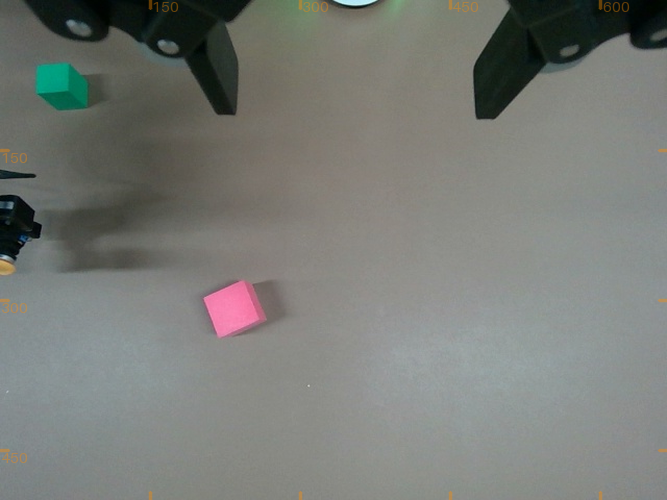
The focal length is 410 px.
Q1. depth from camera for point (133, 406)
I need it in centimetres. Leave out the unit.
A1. 57.5

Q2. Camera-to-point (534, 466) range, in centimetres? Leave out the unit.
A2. 55.9

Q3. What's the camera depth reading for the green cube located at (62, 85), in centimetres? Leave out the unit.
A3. 61.8

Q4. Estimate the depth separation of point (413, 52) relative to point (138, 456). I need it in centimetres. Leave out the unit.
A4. 12.5

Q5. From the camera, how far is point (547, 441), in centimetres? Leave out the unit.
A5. 56.5

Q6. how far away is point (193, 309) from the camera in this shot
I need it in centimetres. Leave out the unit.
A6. 60.1

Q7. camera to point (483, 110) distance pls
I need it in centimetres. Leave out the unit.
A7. 15.0

